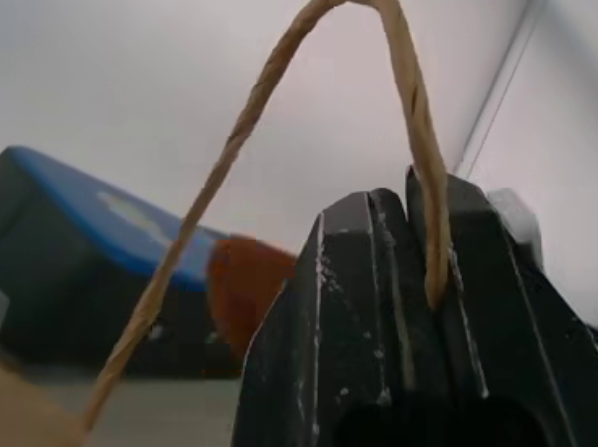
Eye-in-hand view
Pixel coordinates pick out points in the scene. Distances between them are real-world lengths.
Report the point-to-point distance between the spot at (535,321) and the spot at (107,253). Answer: roughly 47.7 cm
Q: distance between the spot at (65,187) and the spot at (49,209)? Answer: roughly 4.0 cm
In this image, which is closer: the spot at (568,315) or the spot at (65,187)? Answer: the spot at (568,315)
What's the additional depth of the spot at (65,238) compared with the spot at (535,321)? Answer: roughly 45.8 cm
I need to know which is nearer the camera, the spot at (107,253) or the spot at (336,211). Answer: the spot at (336,211)
